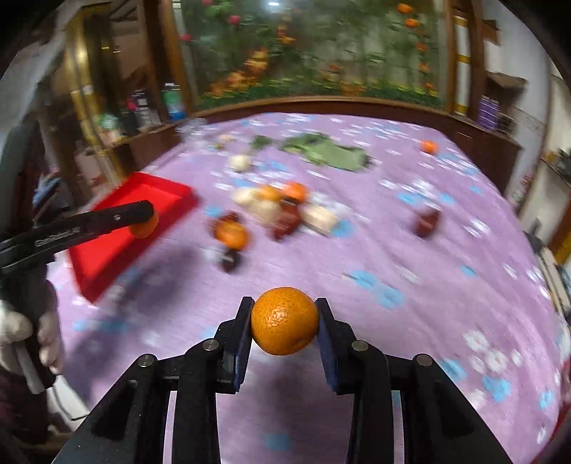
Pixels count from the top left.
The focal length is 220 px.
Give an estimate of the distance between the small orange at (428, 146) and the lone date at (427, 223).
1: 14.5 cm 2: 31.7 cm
2
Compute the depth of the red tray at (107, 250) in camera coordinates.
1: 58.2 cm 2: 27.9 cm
2
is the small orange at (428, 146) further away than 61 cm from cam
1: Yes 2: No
2
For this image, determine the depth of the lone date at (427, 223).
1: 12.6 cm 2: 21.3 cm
2
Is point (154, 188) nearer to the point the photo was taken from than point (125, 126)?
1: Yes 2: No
1
